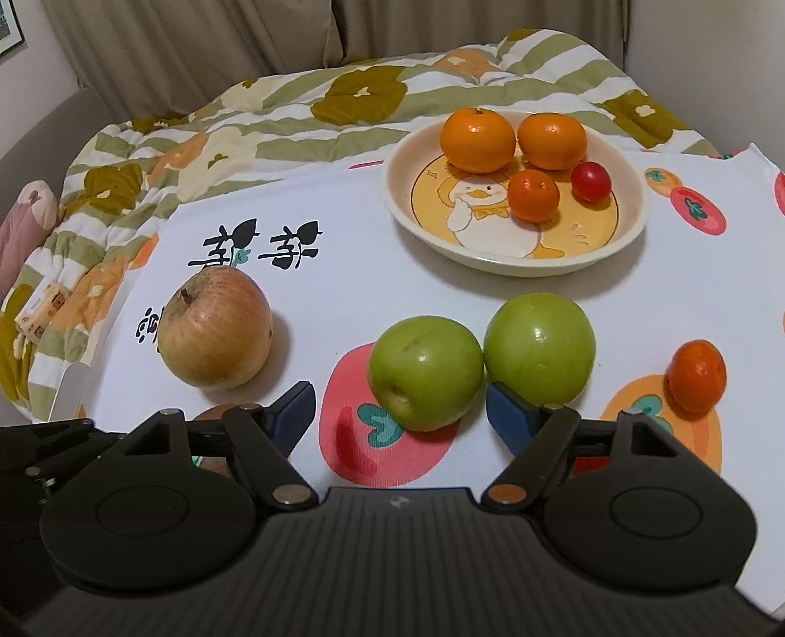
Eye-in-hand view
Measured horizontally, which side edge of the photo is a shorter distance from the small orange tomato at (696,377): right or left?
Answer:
right
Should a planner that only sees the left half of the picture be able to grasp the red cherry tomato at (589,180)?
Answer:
no
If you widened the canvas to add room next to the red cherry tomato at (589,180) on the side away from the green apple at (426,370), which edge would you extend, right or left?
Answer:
right
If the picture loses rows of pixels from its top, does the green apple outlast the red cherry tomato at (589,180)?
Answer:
yes
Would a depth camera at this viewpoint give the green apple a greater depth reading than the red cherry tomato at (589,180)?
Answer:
no
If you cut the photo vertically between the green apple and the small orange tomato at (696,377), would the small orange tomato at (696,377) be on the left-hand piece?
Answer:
no
